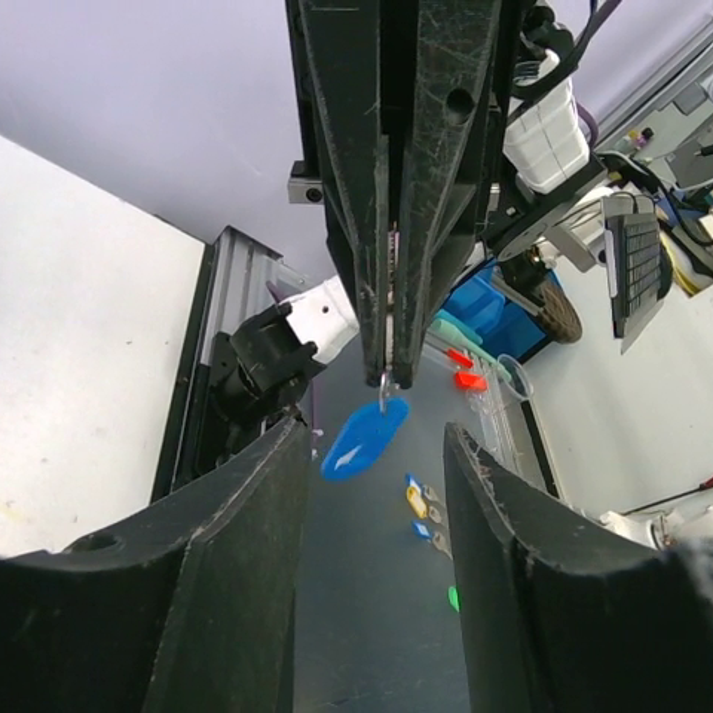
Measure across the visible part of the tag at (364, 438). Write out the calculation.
Real size ≈ 1.4 cm
Endpoints: (344, 424), (382, 451)
Apparent size = √((382 - 344)² + (451 - 424)²) = 47 px
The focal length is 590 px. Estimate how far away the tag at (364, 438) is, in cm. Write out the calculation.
Distance from the camera = focal length · real size / apparent size = 590 · 1.4 / 47 = 17.6 cm
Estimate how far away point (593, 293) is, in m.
2.574
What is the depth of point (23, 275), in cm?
57.0
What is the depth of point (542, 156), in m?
0.450
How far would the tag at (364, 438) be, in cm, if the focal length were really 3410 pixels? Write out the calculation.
Distance from the camera = focal length · real size / apparent size = 3410 · 1.4 / 47 = 101.6 cm
